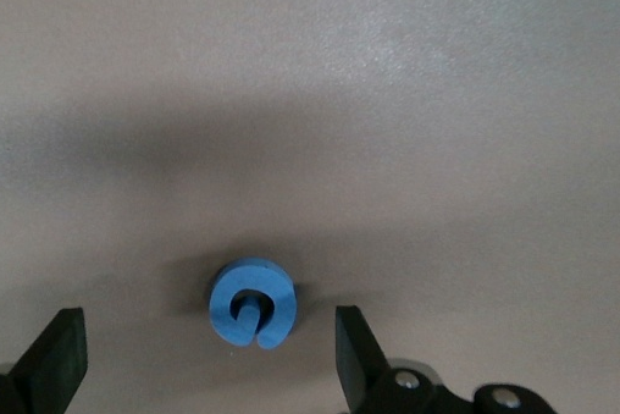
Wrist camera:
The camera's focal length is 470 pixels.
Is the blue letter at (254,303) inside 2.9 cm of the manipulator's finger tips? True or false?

True.

